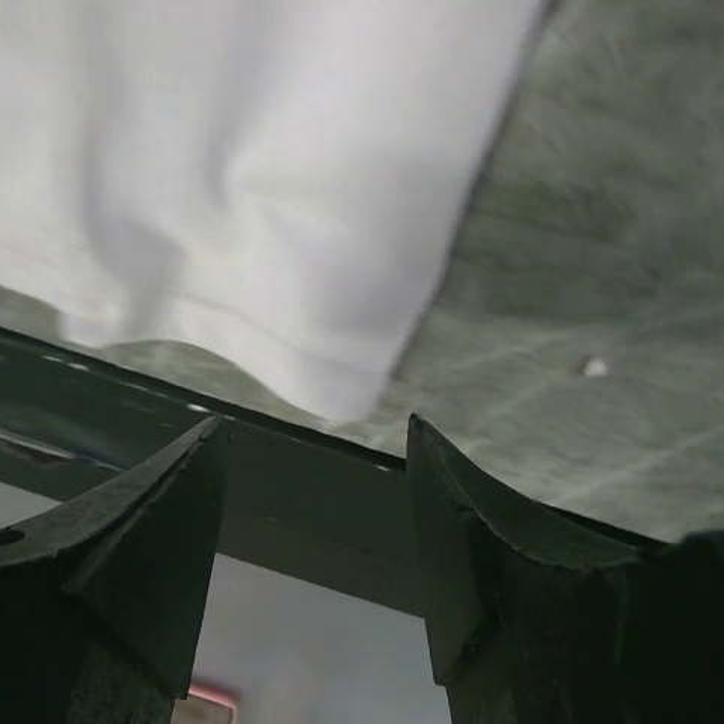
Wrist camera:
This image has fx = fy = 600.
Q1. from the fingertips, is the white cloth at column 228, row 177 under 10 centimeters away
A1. Yes

